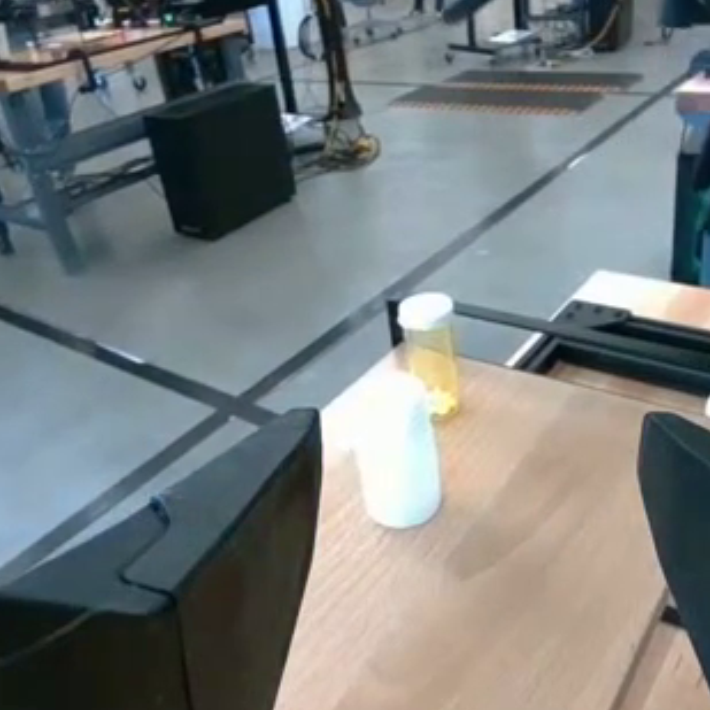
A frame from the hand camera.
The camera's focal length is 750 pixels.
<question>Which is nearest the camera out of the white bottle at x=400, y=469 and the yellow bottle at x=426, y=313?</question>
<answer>The white bottle</answer>
